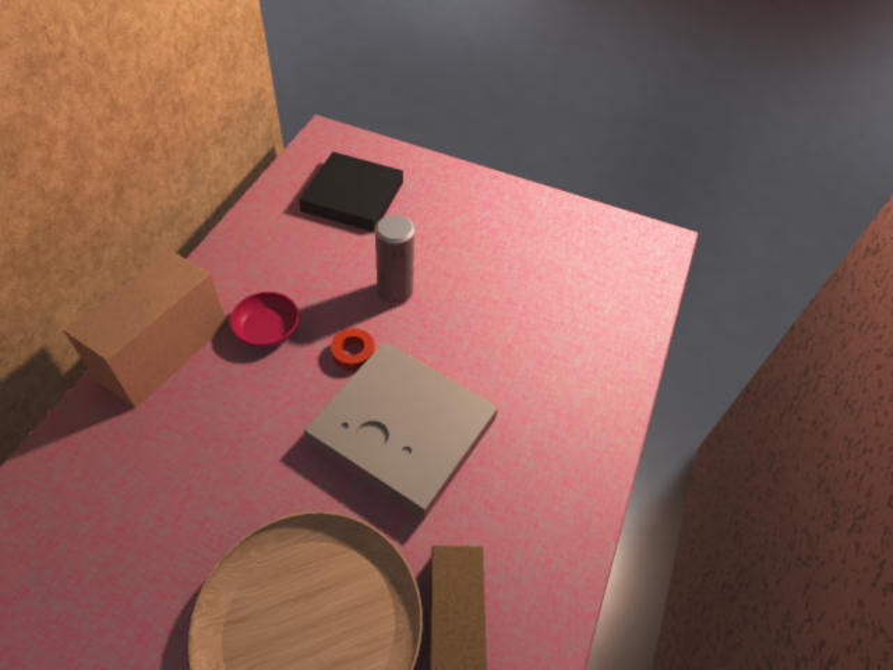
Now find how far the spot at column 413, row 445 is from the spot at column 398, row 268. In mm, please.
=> 249
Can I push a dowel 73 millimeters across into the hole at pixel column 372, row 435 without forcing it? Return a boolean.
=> false
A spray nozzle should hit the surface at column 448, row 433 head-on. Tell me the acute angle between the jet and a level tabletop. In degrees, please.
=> 90
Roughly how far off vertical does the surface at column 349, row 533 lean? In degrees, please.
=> 61
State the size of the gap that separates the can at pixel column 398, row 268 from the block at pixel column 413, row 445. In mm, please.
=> 87
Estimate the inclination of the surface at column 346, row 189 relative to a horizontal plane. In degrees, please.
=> 0
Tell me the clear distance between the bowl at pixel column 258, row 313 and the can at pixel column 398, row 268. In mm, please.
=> 118
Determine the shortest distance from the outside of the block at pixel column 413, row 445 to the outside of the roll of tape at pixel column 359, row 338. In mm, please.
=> 7
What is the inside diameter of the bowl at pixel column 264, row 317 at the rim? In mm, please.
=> 87
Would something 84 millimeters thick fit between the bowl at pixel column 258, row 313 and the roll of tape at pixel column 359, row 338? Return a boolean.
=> false
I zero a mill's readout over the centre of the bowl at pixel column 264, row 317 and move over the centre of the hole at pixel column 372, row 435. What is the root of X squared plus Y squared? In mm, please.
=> 242
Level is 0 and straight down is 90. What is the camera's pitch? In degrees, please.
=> 53
